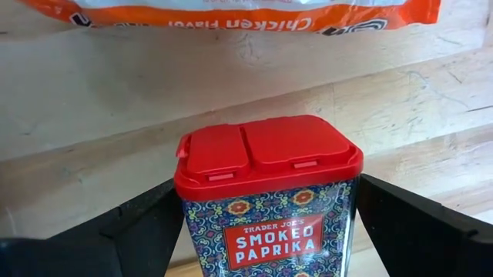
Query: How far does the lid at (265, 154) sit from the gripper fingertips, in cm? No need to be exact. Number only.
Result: 3
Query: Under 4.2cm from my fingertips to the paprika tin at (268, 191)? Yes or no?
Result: yes
